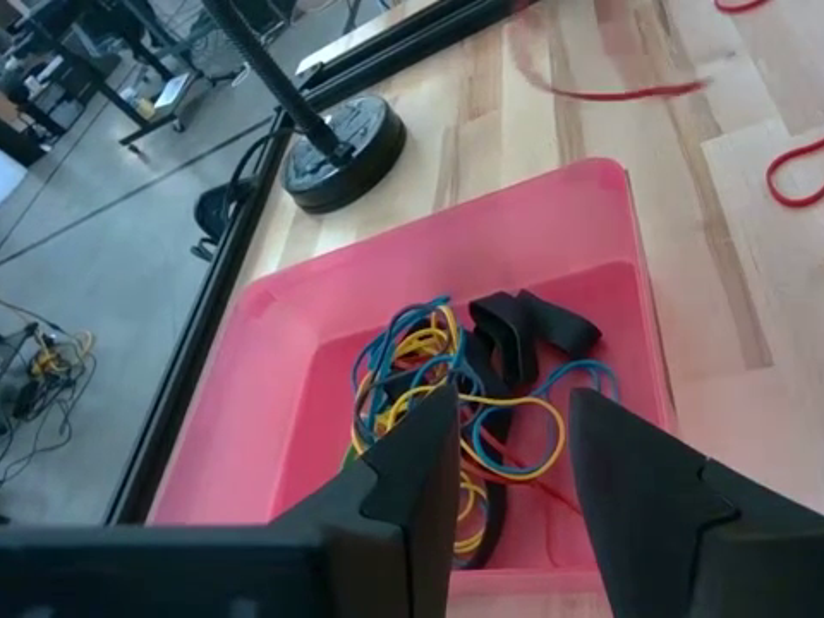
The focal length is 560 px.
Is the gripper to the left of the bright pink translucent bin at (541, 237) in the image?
yes
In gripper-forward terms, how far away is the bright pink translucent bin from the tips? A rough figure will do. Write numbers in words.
two hundred two millimetres
